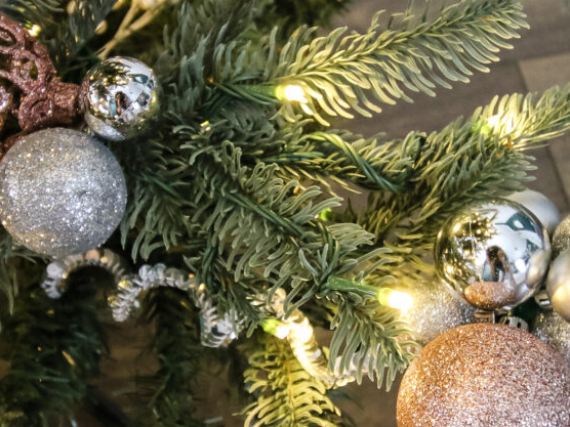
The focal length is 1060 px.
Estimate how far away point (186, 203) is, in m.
0.402
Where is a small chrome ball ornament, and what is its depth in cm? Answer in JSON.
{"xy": [494, 254], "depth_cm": 39.6}
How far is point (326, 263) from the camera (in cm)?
35.9
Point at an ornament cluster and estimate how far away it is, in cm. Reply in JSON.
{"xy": [511, 370], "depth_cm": 38.4}
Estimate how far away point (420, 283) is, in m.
0.438
